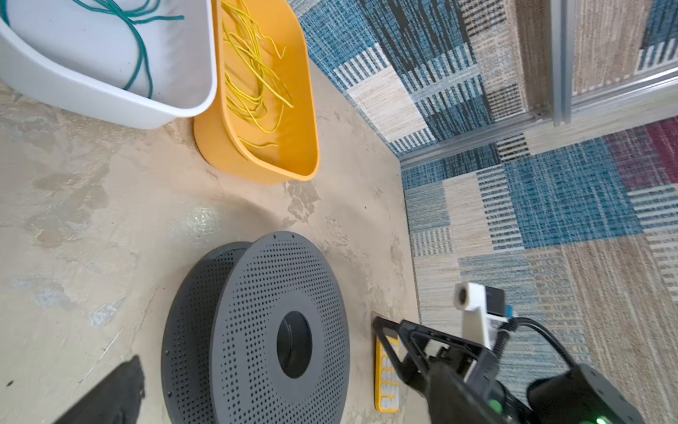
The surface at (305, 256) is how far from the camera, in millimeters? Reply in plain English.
Roughly 329 mm.
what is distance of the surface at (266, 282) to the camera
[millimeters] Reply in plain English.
The camera is 268 mm from the surface at (266, 282).
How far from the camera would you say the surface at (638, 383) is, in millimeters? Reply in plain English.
Estimated at 672 mm.
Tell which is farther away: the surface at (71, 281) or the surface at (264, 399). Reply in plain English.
Probably the surface at (264, 399).
